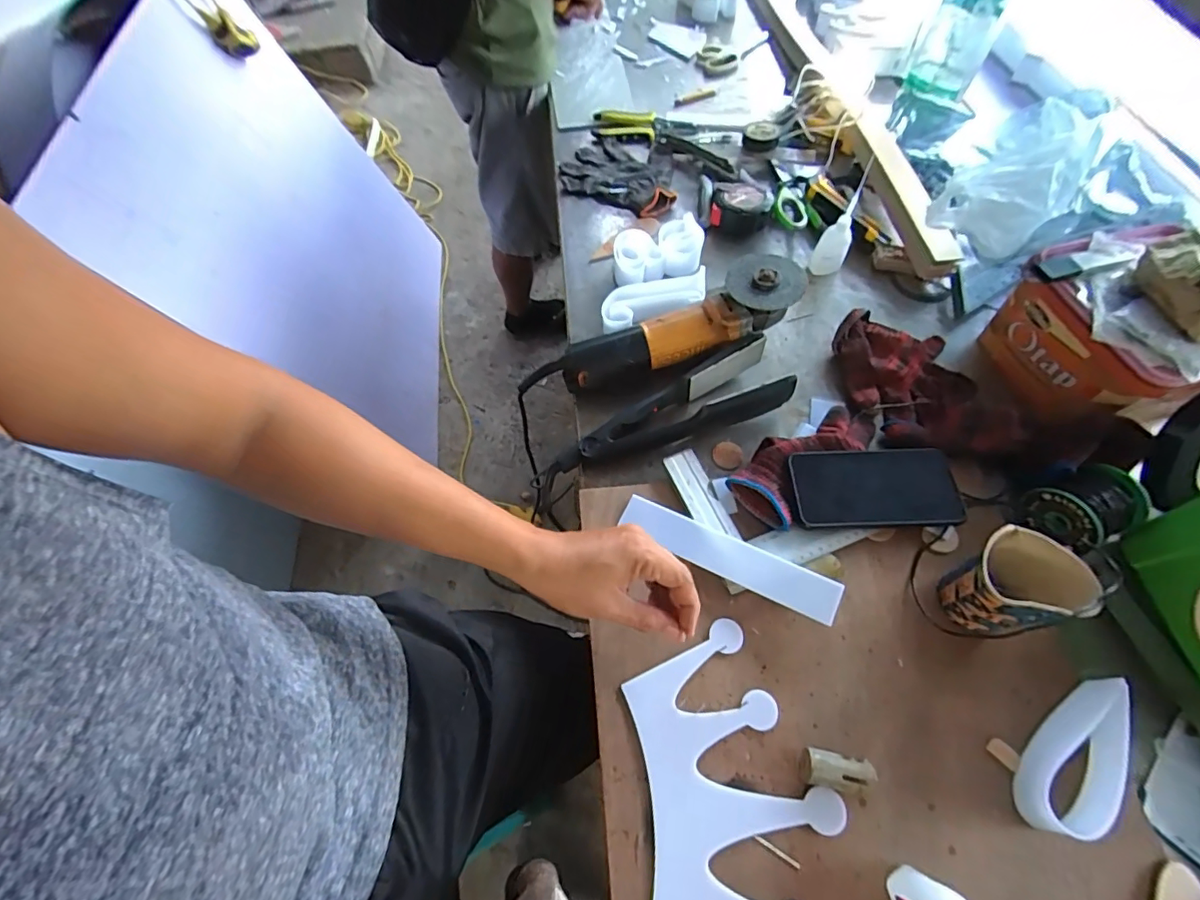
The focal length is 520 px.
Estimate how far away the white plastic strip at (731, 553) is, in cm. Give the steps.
Opposite edges: (622, 512), (838, 607)
Real span across the line of sight ≈ 22.4 cm
Span in pixels = √((838 − 622)² + (607 − 512)²) = 236 px
Depth = focal length × real span ÷ span in pixels = 520 × 22.4 ÷ 236 = 49.4 cm
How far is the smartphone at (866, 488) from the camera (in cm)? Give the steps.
Opposite edges: (792, 490), (958, 489)
Real span across the line of sight ≈ 16.5 cm
Span in pixels = √((958 − 792)² + (490 − 489)²) = 166 px
Depth = focal length × real span ÷ span in pixels = 520 × 16.5 ÷ 166 = 51.7 cm
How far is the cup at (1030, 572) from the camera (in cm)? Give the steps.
Opposite edges: (937, 598), (1087, 563)
Real span across the line of sight ≈ 13.2 cm
Span in pixels = √((1087 − 937)² + (598 − 563)²) = 154 px
Depth = focal length × real span ÷ span in pixels = 520 × 13.2 ÷ 154 = 44.6 cm
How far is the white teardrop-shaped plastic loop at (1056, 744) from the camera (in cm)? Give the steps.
Opposite edges: (1084, 680), (1084, 841)
Real span across the line of sight ≈ 12.7 cm
Span in pixels = 841 − 680 = 161 px
Depth = focal length × real span ÷ span in pixels = 520 × 12.7 ÷ 161 = 41.0 cm
